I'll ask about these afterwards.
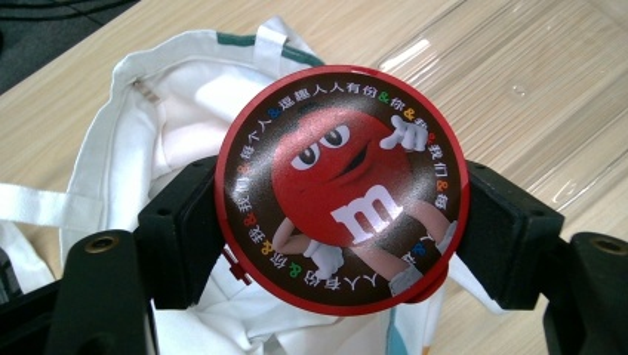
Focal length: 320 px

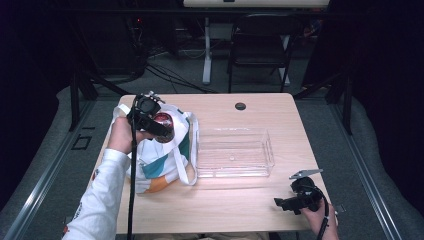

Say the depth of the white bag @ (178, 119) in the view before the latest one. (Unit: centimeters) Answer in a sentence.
The camera sees the white bag @ (178, 119) in the view before the latest one at a depth of 31.1 cm.

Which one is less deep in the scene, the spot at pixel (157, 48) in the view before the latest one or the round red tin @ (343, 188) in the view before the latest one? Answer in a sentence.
For the spot at pixel (157, 48) in the view before the latest one versus the round red tin @ (343, 188) in the view before the latest one, closer to the camera is the round red tin @ (343, 188) in the view before the latest one.

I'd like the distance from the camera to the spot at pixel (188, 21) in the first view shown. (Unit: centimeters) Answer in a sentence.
The depth of the spot at pixel (188, 21) in the first view shown is 36.1 cm.

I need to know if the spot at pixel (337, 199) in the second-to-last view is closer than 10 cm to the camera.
Yes.

